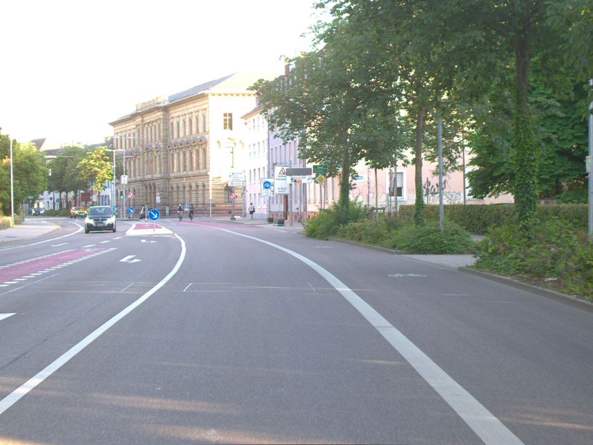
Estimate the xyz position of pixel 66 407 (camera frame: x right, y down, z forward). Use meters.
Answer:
(-1.73, 1.39, 9.60)

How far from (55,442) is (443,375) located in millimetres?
4376

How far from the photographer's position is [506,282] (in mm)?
24642

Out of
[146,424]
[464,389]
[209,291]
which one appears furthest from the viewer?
[209,291]

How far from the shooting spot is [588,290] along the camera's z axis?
19.7 meters

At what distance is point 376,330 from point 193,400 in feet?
19.6

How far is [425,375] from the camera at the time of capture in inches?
451

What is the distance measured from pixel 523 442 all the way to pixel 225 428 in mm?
2025

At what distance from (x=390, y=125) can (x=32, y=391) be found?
131 feet

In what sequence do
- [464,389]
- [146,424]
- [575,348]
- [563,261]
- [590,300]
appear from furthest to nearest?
[563,261]
[590,300]
[575,348]
[464,389]
[146,424]

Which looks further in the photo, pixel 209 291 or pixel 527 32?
pixel 527 32

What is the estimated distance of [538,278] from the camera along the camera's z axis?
23.9m

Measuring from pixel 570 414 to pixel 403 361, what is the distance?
3.10m

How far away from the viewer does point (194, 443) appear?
8.20 m

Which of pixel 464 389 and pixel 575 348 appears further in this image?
pixel 575 348

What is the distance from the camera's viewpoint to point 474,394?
10360mm

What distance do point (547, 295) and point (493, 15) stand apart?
26.2 ft

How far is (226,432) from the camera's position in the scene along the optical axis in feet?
27.8

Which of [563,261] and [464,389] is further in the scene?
[563,261]

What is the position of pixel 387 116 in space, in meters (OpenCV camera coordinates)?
(3.07, -3.54, 42.77)

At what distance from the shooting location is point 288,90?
187 feet

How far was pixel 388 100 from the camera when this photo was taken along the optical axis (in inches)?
1605

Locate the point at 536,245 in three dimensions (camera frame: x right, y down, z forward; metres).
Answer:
(5.04, 0.47, 26.70)
